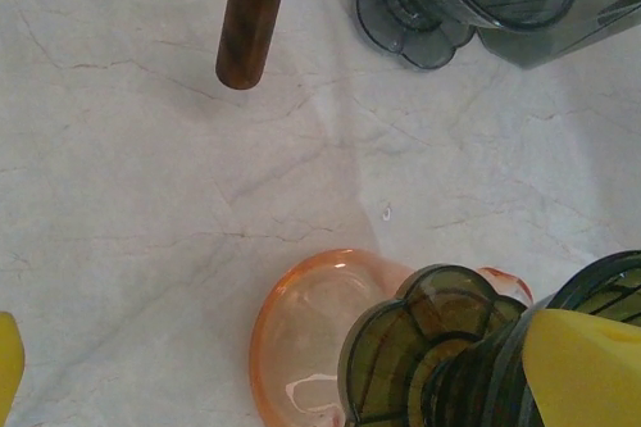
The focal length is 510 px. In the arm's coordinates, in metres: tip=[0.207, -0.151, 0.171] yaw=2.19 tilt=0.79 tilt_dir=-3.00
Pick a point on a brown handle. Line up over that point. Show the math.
Brown handle: at (251, 19)
Spot straight below the gripper: (131, 296)
Gap right in the picture ≈ 0.030 m
Gap up in the picture ≈ 0.109 m
Picture right, in the arm's axes = (cos(yaw), sin(yaw)) = (cos(2.19), sin(2.19)) = (-0.580, 0.814)
Picture up, in the arm's axes = (-sin(yaw), cos(yaw)) = (-0.814, -0.580)
Move = gap right · picture right + gap up · picture up = 0.030 · (-0.580, 0.814) + 0.109 · (-0.814, -0.580) = (-0.106, -0.039) m
Target = tip + move = (0.207, -0.151) + (-0.106, -0.039) = (0.101, -0.190) m
Distance to move = √((-0.106)² + (-0.039)²) = 0.113 m
Lined up already (within 0.02 m)? 0.113 ≥ 0.02, so no
